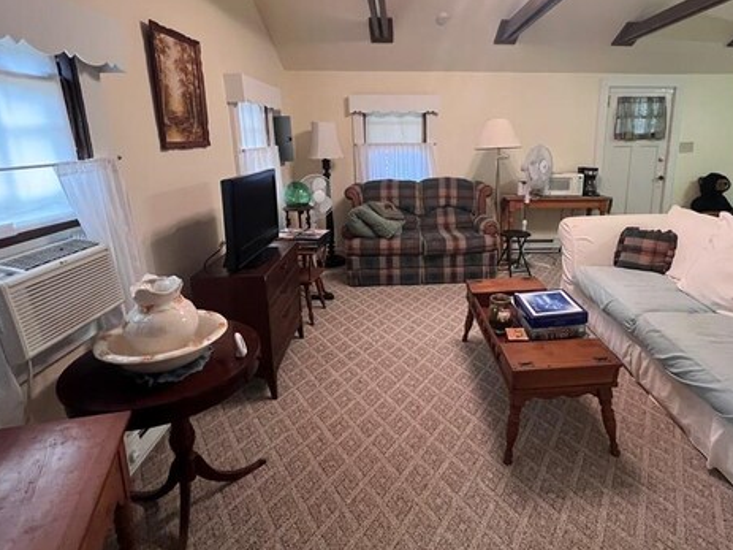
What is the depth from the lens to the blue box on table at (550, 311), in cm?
193.2
